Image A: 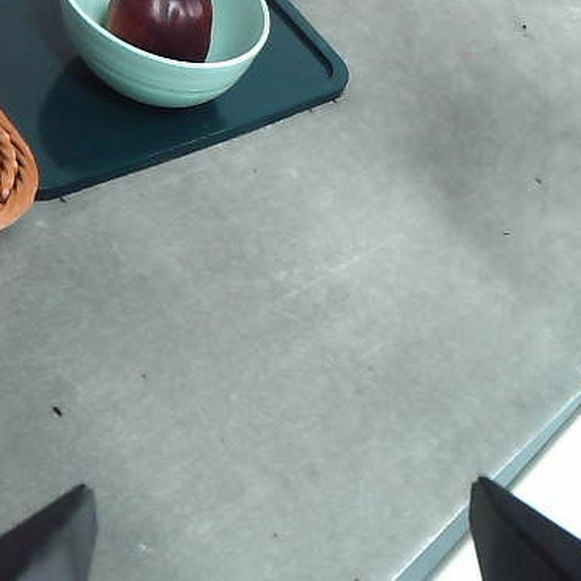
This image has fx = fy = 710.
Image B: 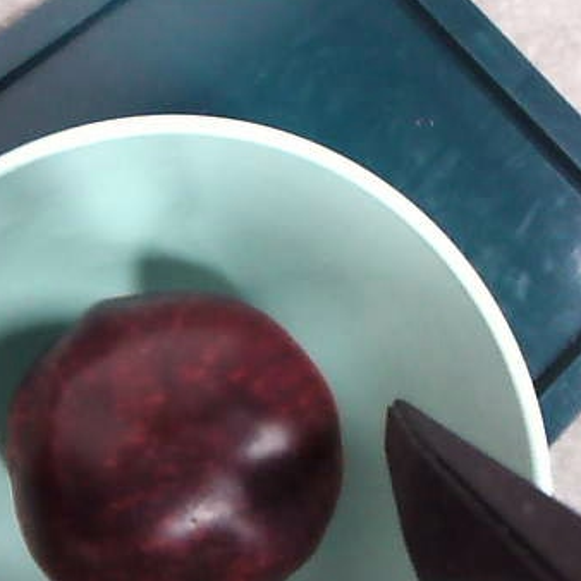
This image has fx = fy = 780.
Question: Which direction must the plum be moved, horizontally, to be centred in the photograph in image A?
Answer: right

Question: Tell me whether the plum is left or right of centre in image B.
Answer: left

